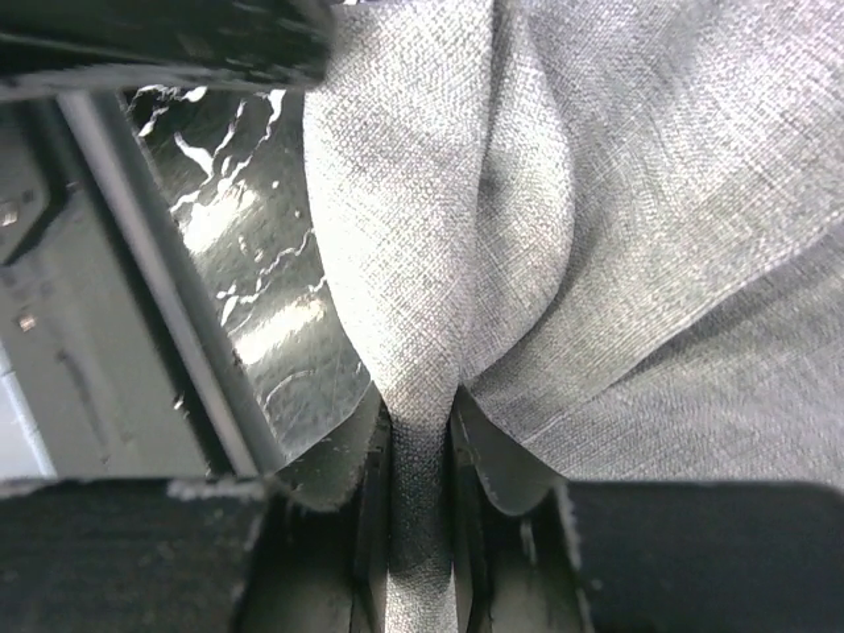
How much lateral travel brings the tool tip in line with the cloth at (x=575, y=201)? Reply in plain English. To line the gripper up with the cloth at (x=575, y=201), it needs to move 1.4 in to the right.
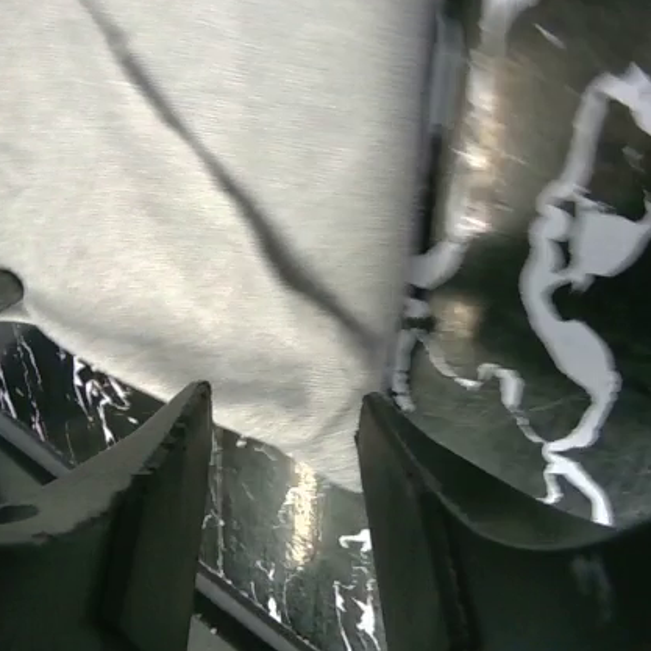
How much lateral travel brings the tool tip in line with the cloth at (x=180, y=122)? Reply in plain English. To line the gripper up with the cloth at (x=180, y=122), it needs to move 1.2 in to the left.
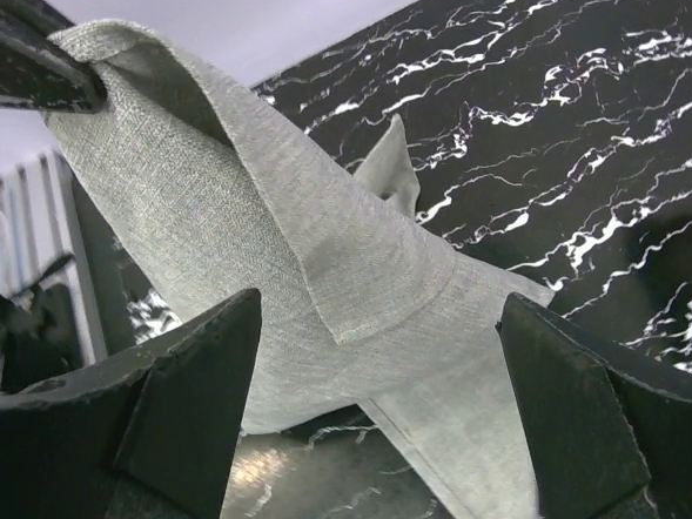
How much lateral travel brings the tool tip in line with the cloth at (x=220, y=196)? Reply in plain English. To line the gripper up with the cloth at (x=220, y=196), it needs to move 2.2 in to the left.
